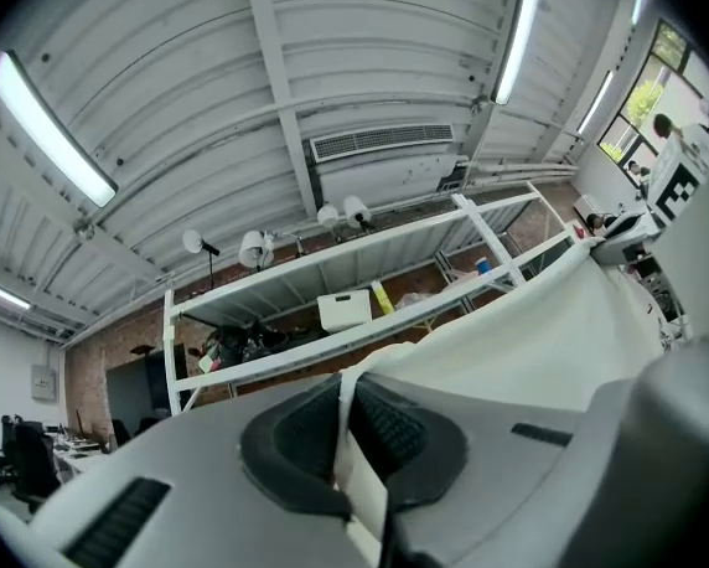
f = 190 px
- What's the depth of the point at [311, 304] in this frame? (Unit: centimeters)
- Depth: 143.8 cm.
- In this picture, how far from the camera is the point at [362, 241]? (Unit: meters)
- Roughly 0.943 m from the viewpoint.
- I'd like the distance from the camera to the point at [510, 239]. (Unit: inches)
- I'd estimate 66.6 in.
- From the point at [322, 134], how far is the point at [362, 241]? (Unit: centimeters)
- Estimated: 104.4 cm.
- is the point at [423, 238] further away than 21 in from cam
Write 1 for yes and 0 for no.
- 1
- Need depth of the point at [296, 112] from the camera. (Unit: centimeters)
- Close to 99.4 cm.
